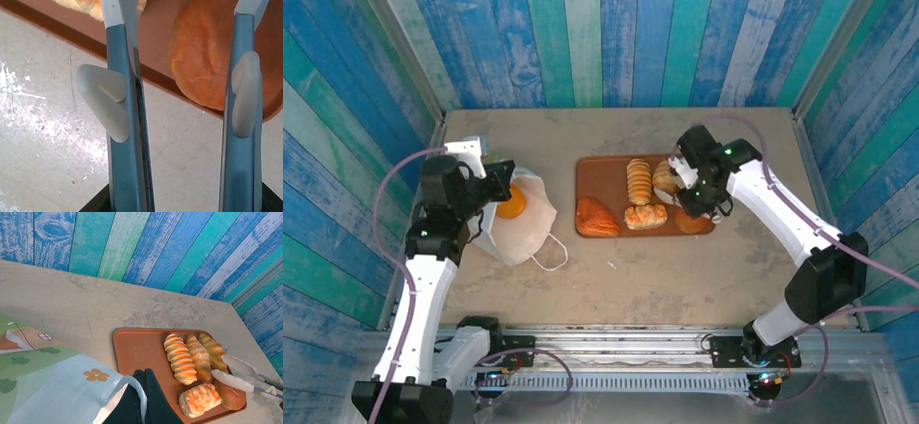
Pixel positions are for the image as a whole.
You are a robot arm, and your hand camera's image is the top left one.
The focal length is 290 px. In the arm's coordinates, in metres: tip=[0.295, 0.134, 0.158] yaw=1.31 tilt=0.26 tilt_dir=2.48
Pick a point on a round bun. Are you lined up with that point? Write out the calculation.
Round bun: at (200, 45)
Where the gripper would land: (167, 95)
Gap right in the picture ≈ 0.021 m
Gap up in the picture ≈ 0.041 m
Picture right, in the arm's axes = (cos(yaw), sin(yaw)) = (cos(1.31), sin(1.31)) = (0.258, 0.966)
Picture up, in the arm's axes = (-sin(yaw), cos(yaw)) = (-0.966, 0.258)
Move = gap right × picture right + gap up × picture up = 0.021 × (0.258, 0.966) + 0.041 × (-0.966, 0.258) = (-0.034, 0.031) m
New position = tip + move = (0.295, 0.134) + (-0.034, 0.031) = (0.261, 0.165) m
Length of the move = √((-0.034)² + 0.031²) = 0.046 m
Lined up (within 0.02 m)? 0.046 ≥ 0.02, so no
